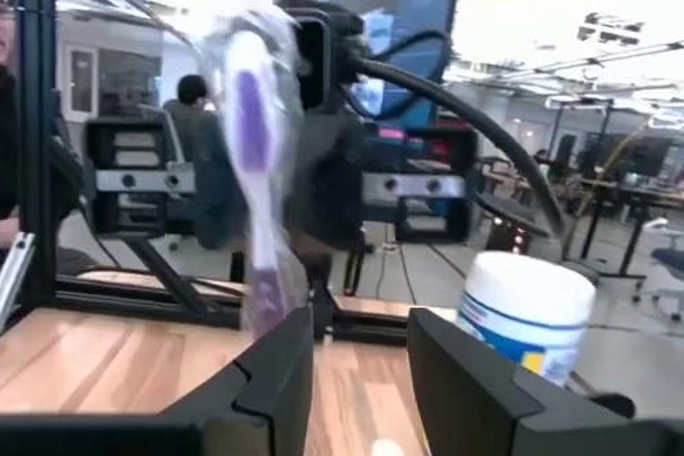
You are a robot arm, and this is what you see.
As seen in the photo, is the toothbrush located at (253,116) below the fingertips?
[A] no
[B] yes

[A] no

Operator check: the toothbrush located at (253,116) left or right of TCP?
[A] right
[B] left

[B] left

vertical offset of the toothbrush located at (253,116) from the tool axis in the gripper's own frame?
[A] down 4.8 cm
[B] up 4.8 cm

[B] up 4.8 cm

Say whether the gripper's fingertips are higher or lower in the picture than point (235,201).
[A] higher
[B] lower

[B] lower

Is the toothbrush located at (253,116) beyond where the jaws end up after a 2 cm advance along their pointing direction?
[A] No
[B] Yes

[A] No

